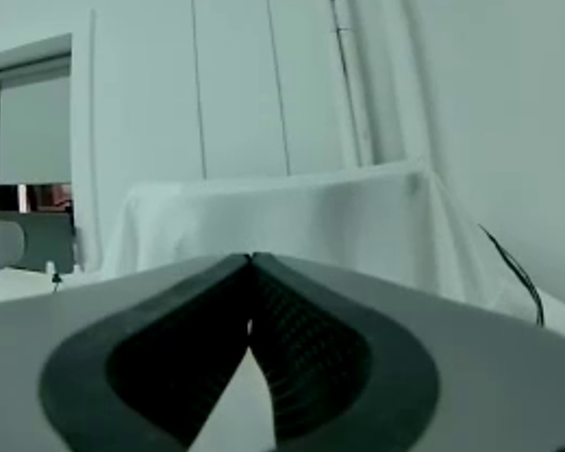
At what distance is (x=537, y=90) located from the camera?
0.690 m

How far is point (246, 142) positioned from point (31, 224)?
0.962 m

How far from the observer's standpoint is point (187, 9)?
3.342 feet

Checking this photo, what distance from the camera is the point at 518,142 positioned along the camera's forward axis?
0.840 meters

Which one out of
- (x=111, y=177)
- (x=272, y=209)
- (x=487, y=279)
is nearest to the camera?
(x=272, y=209)

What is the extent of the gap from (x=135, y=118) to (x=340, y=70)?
77.9cm

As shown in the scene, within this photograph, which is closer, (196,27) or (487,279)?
(487,279)

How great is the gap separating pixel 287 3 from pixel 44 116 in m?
1.279

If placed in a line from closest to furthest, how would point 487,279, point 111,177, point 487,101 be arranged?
point 487,279
point 487,101
point 111,177

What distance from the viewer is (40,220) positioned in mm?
1184

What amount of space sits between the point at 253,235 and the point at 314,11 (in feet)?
3.492

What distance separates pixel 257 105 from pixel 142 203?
2.944 feet

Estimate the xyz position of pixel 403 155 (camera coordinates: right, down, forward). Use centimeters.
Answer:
(40.7, -21.8, 106.6)

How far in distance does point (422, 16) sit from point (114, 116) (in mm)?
1237

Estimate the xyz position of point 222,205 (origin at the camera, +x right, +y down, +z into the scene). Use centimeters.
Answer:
(-4.4, -1.4, 24.5)

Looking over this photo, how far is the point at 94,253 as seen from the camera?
4.055 feet

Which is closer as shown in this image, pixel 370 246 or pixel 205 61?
pixel 370 246

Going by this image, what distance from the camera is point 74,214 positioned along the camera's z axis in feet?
3.947

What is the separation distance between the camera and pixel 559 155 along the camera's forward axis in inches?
27.20

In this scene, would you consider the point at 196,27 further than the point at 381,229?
Yes

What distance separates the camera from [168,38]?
41.34 inches

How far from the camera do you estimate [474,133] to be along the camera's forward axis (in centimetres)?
103.3

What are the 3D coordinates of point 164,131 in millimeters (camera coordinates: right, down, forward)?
(-439, -327, 1132)
